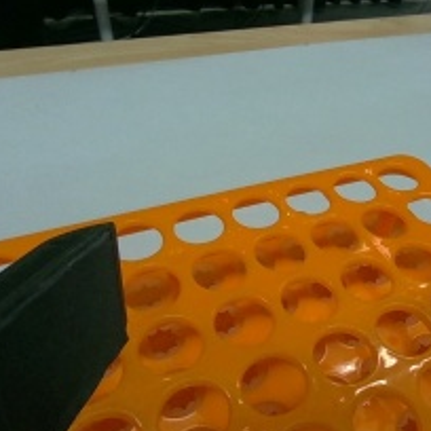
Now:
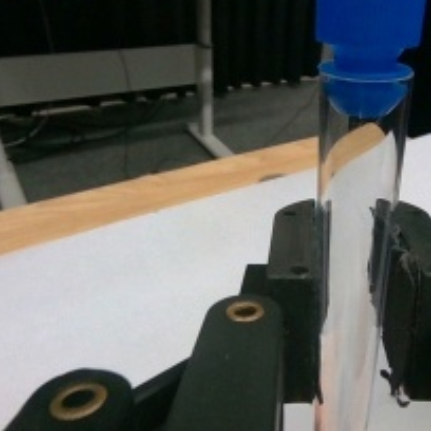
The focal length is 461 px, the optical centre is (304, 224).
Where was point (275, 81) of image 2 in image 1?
[375, 0]
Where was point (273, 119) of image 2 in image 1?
hidden
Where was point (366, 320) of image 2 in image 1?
moved
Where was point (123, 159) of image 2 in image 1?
hidden
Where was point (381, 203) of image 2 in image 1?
moved
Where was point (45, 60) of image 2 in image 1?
out of view
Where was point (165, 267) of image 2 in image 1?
[322, 85]
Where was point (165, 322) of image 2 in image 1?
[329, 123]
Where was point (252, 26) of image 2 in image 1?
out of view
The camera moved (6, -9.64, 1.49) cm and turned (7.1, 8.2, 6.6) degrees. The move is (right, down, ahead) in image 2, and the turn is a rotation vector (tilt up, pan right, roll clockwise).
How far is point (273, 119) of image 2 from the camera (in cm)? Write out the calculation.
Match in image 1: hidden, so can't triangulate
Depth by eye: about 221.4 cm
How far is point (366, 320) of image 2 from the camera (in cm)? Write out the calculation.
Match in image 1: it moved, so can't triangulate
Depth by eye: about 8.0 cm
